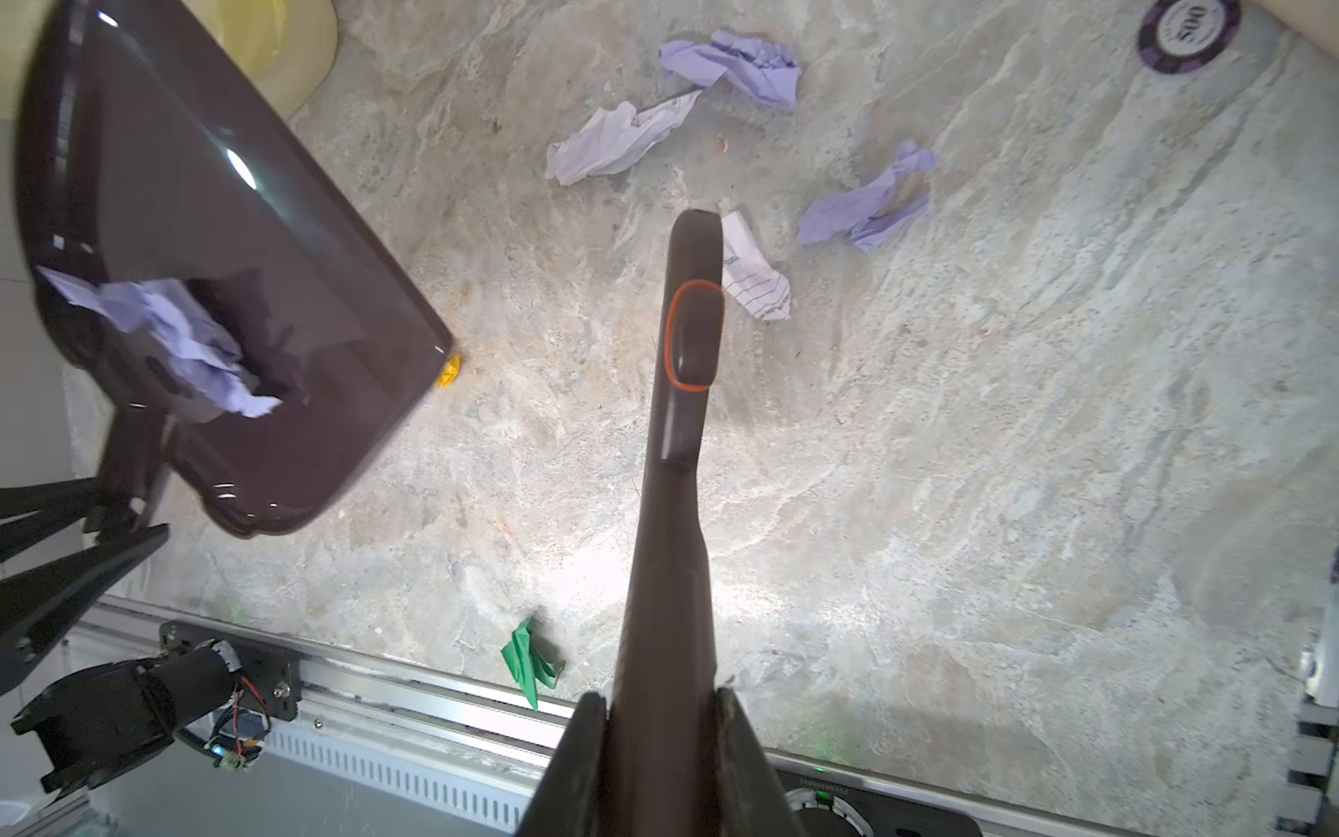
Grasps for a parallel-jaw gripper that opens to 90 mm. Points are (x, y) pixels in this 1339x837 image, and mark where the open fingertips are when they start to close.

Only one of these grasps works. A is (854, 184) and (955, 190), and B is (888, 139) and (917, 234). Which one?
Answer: B

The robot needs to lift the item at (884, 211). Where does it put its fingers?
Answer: [[858, 149], [898, 273]]

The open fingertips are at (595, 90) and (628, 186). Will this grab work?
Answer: Yes

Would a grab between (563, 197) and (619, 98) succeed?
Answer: Yes

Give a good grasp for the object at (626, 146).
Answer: [[610, 91], [631, 180]]

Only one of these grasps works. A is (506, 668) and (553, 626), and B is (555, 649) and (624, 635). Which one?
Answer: A

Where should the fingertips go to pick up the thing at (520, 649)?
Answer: [[499, 638], [570, 688]]

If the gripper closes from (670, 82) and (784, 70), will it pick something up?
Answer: No

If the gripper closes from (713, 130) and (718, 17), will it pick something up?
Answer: Yes

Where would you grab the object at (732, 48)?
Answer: [[723, 10], [727, 140]]

